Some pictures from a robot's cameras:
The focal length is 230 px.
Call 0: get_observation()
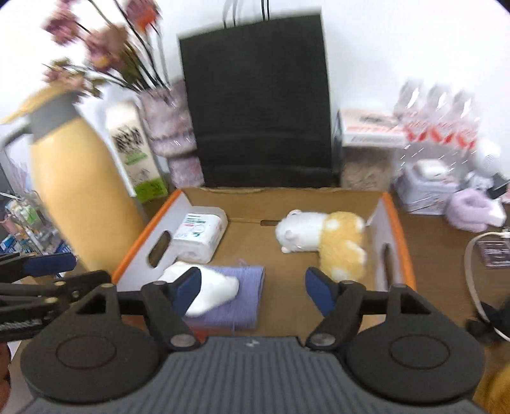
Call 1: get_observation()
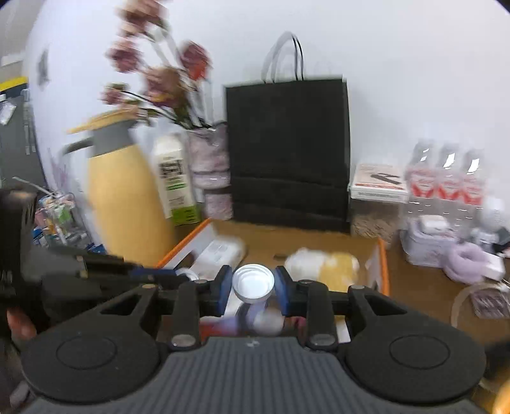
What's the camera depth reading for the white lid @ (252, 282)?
Somewhere near 134 millimeters.
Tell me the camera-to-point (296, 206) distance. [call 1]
It's roughly 475 millimeters from the lens.
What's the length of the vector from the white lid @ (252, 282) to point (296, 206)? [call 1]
356 millimeters
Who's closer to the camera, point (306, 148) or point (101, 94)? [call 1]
That's point (306, 148).
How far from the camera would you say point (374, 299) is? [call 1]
Roughly 78 millimeters.
